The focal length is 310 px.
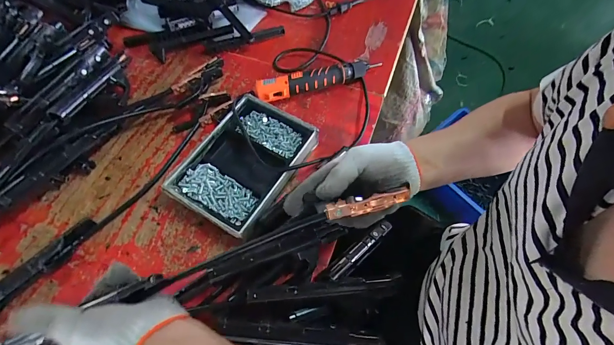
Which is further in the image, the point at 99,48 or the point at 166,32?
the point at 166,32

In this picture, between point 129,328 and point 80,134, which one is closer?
point 129,328

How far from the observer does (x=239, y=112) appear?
574 mm

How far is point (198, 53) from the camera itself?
67.9 centimetres

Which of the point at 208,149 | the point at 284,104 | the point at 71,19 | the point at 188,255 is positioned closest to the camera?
the point at 188,255

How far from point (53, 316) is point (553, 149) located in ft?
1.604

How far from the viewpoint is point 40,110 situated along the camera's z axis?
47.6cm

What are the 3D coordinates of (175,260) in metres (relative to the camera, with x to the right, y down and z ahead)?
(-0.198, 0.132, 0.467)

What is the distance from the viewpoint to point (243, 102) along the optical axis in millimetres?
567

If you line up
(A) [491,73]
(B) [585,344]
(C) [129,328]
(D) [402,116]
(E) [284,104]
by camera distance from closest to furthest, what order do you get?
(B) [585,344] → (C) [129,328] → (E) [284,104] → (D) [402,116] → (A) [491,73]

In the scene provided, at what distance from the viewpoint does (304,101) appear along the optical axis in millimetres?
625

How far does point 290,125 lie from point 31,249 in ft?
1.464

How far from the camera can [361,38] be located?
0.757 metres

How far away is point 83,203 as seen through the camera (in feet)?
1.680

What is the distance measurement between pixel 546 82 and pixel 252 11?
2.066 ft

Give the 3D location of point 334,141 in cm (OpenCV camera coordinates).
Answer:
(5.1, -5.7, 58.1)

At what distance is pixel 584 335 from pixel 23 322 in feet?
1.494

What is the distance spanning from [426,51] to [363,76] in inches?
18.46

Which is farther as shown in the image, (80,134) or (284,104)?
(284,104)

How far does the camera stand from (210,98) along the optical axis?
23.11 inches

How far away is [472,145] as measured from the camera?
1.345ft

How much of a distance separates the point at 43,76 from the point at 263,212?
44.1 cm

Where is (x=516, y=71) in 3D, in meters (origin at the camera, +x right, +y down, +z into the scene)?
(1.114, -0.539, 1.656)
